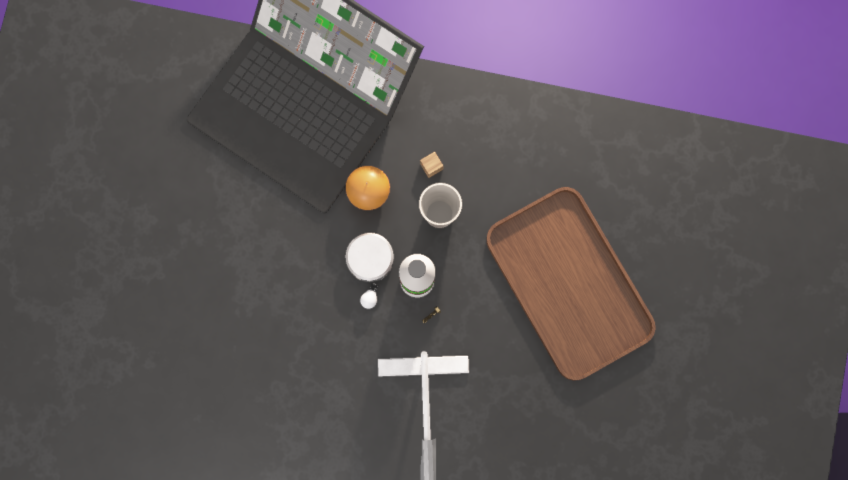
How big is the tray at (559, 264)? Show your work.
True size: about 31.7 cm
Opposite edges: (526, 206), (614, 360)
Size in pixels = sqrt((614 - 526)^2 + (360 - 206)^2) = 177 px
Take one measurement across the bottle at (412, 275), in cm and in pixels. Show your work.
True size: about 5.9 cm
Opposite edges: (399, 275), (434, 275)
Size in pixels = 434 - 399 = 35 px
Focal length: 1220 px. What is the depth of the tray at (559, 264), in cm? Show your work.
Distance from the camera = focal length * true size / size in pixels = 1220 * 31.7 / 177 = 218.5 cm
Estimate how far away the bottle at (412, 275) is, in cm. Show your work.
Distance from the camera = focal length * true size / size in pixels = 1220 * 5.9 / 35 = 205.7 cm
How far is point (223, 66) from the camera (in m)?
2.243
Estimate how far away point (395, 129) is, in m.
2.236
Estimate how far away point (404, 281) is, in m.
2.067
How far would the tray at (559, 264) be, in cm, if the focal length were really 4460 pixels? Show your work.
Distance from the camera = focal length * true size / size in pixels = 4460 * 31.7 / 177 = 798.8 cm
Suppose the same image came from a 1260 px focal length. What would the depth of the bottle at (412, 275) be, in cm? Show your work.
Distance from the camera = focal length * true size / size in pixels = 1260 * 5.9 / 35 = 212.4 cm
